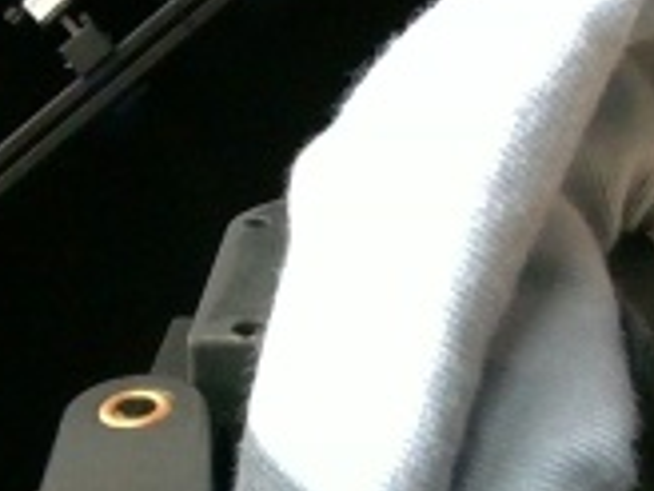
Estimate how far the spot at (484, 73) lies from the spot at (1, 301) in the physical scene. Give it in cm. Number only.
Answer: 92.7
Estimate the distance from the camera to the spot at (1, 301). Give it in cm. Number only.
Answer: 92.2
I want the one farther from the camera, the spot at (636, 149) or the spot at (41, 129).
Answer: spot at (41, 129)
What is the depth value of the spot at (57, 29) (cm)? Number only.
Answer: 88.2
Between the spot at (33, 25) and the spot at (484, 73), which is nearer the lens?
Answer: spot at (484, 73)
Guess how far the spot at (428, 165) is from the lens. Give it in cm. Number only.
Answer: 6.9
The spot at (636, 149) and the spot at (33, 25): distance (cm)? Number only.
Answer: 89.7
